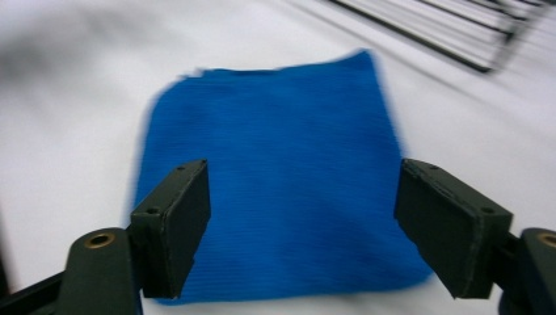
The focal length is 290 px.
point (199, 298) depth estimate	14.2cm
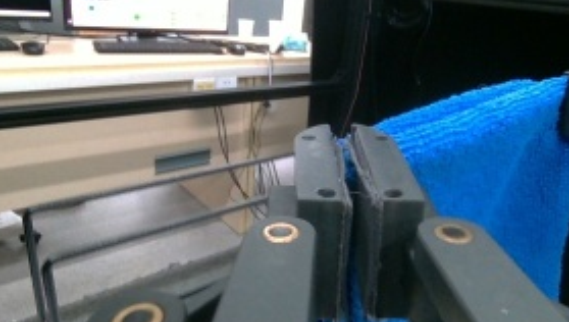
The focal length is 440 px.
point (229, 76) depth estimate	154.4cm
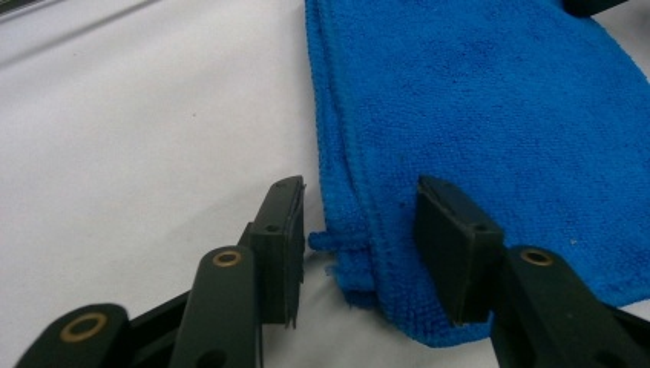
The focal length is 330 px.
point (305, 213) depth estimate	9.8cm
